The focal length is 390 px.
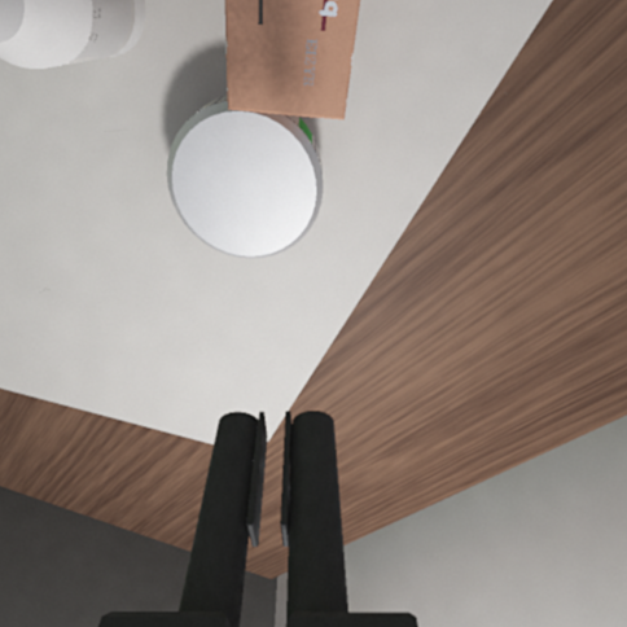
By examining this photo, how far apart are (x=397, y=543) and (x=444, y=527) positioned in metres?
0.082

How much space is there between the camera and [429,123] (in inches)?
8.90

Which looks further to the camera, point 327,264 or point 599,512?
point 599,512

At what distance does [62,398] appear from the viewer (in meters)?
0.357

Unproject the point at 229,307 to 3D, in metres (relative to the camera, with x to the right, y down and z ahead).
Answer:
(-0.065, -0.004, 0.298)

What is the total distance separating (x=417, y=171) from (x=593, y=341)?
0.697 ft

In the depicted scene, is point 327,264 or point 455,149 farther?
point 327,264

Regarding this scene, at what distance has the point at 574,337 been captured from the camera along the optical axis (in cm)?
32.1

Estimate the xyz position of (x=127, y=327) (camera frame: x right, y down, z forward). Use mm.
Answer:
(-150, 11, 308)

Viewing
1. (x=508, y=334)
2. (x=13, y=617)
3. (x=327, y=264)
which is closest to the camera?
(x=327, y=264)

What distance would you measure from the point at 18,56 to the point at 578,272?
1.095 feet

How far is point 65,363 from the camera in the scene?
0.331 metres

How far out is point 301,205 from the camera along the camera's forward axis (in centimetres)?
21.6

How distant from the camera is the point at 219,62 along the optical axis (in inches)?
8.14

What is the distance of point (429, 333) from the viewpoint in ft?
1.040

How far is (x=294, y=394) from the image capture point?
0.357m

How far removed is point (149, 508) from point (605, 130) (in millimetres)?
570
